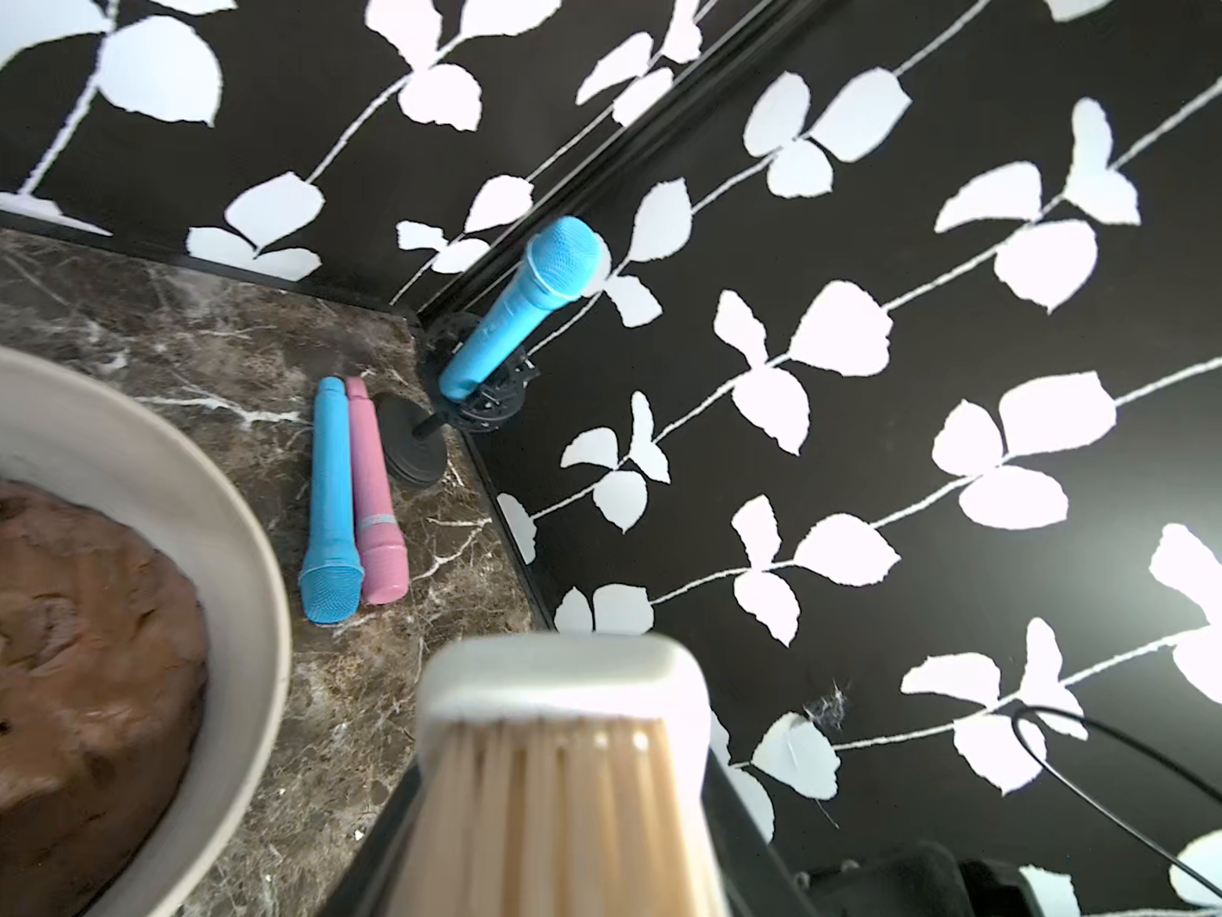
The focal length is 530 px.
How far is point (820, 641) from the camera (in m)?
0.641
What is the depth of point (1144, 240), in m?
0.491
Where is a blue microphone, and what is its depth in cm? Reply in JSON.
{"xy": [565, 252], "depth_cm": 35.7}
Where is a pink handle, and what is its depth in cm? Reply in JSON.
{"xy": [377, 534], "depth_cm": 48.2}
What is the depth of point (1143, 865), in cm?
52.1
